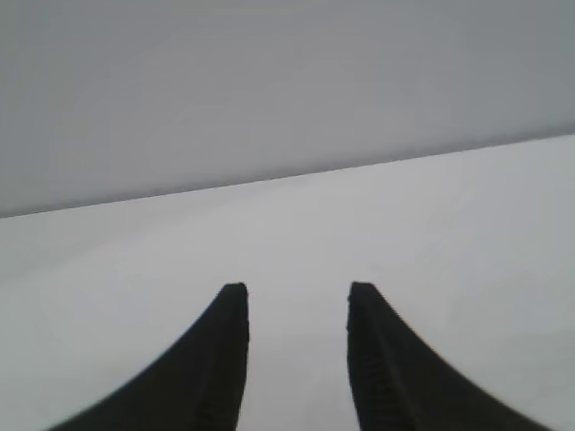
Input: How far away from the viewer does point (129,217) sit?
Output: roughly 39.0 centimetres
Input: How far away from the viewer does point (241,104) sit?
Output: roughly 36.2 centimetres
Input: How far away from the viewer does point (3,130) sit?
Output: roughly 37.2 centimetres
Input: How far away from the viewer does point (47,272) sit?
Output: roughly 35.3 centimetres
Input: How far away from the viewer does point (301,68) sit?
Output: roughly 34.7 centimetres
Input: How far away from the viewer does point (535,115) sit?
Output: roughly 37.6 centimetres
